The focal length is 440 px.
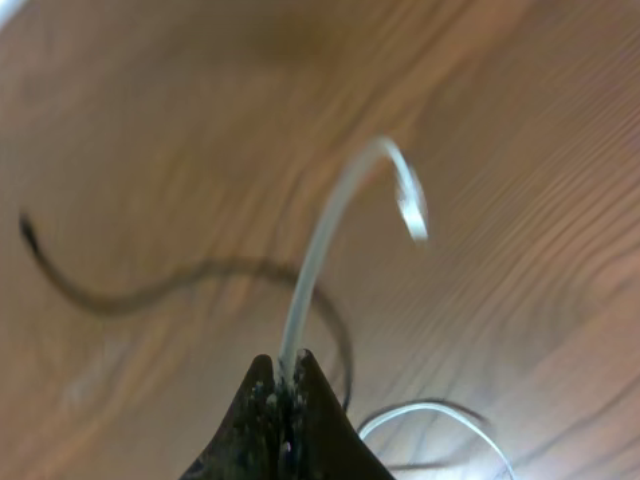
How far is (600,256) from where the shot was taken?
336 mm

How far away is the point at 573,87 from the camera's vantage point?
1.125ft

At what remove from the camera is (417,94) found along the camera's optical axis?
0.35 meters

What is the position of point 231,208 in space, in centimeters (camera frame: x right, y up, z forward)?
(-7.4, 2.6, 35.4)

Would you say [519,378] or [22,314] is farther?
[22,314]

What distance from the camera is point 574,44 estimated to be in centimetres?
34.4

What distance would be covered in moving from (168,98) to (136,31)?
0.232 feet

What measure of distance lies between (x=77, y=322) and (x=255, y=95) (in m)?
0.25

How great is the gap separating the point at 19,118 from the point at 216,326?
26.5cm

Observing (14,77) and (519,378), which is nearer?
(519,378)

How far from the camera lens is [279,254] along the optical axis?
0.35m

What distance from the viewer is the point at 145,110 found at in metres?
0.36

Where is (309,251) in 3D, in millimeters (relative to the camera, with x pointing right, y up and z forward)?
(-9, -9, 348)

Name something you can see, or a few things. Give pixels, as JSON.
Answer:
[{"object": "white cable", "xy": [324, 227]}]

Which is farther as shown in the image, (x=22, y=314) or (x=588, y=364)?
(x=22, y=314)

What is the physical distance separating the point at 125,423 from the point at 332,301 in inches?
7.98

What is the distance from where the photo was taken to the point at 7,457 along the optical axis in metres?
0.35

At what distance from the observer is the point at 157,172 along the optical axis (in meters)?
0.36
